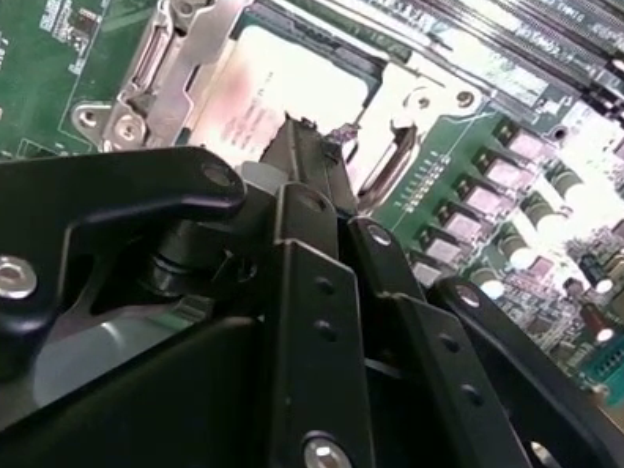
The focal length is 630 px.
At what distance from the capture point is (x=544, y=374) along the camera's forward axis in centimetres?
10.8

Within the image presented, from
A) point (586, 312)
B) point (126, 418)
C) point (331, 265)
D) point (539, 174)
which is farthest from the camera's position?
point (586, 312)

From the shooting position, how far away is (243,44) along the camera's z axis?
0.16 metres

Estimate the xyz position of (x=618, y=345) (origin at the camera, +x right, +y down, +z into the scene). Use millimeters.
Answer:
(109, 40, 234)

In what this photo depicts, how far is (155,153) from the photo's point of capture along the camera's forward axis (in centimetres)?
10.6

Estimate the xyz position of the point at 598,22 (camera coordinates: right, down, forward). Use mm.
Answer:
(76, -57, 170)

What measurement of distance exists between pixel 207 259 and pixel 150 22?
0.270 ft

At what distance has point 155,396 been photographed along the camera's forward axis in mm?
70

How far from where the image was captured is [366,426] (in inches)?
2.85

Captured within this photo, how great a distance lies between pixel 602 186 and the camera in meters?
0.20

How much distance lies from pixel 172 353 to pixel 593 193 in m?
0.17

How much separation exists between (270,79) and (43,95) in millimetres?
67

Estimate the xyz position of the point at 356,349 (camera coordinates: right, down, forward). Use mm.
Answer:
(6, 15, 84)

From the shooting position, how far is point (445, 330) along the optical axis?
98mm

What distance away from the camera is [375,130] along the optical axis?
177 millimetres

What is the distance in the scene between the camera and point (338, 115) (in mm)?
173

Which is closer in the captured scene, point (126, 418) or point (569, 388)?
point (126, 418)

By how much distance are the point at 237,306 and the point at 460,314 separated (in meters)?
0.04

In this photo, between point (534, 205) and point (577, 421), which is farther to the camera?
point (534, 205)

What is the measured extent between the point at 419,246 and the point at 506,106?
0.169 ft

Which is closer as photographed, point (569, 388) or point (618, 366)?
point (569, 388)

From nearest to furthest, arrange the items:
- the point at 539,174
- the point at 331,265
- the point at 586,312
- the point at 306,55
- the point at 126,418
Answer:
the point at 126,418 → the point at 331,265 → the point at 306,55 → the point at 539,174 → the point at 586,312
